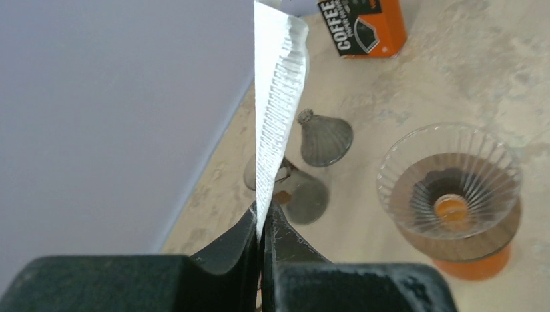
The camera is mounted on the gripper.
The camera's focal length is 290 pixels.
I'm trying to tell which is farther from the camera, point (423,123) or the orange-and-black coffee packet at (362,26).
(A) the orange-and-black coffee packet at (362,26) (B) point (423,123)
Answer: (A)
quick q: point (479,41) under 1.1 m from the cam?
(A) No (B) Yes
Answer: (B)
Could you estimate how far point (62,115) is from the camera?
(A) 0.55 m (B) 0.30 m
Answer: (A)
